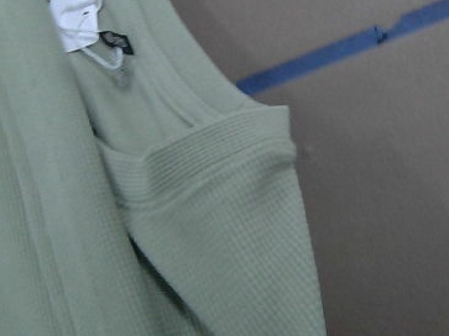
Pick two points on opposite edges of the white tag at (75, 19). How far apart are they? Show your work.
Actual span ≈ 2.2 cm
Edge pixels: (57, 26), (97, 11)
Span in the image = √((97 − 57)² + (26 − 11)²) = 43 px
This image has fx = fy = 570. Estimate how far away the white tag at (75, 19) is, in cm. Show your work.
Distance = focal length × actual span / span in the image = 570 × 2.2 / 43 = 29.2 cm
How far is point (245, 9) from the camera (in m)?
0.281
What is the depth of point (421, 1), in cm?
25.7
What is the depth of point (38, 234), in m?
0.265
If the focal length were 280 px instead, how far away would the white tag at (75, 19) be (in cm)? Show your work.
Distance = focal length × actual span / span in the image = 280 × 2.2 / 43 = 14.3 cm
